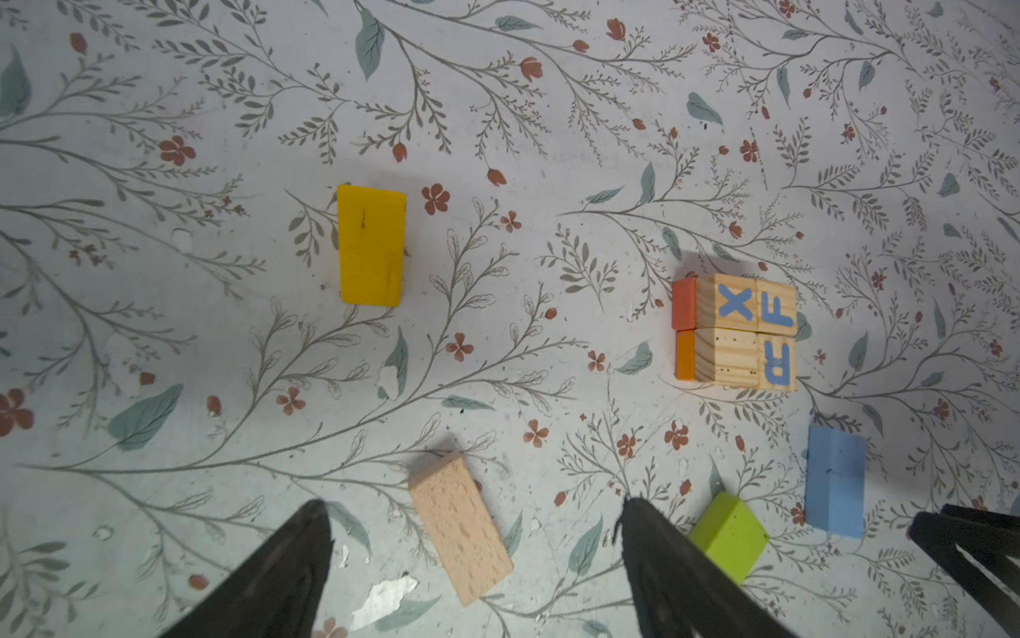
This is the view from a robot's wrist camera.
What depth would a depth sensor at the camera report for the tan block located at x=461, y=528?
Approx. 173 millimetres.
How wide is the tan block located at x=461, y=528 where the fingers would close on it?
Approx. 31 millimetres.
